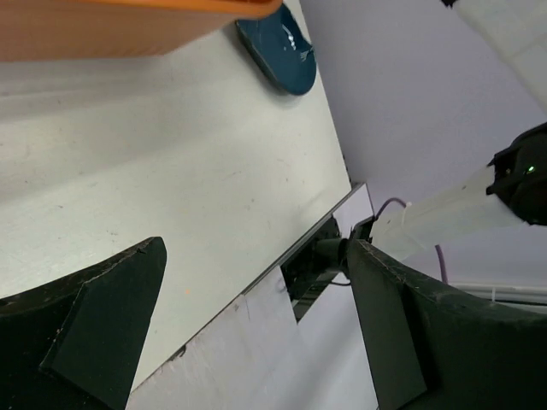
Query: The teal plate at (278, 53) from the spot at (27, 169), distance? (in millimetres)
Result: 429
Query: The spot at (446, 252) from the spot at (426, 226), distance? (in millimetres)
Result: 435
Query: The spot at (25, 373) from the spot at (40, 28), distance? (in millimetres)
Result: 230
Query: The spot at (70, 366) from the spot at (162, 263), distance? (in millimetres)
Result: 70
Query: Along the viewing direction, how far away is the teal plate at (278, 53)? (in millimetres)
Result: 570
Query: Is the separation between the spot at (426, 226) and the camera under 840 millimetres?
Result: Yes
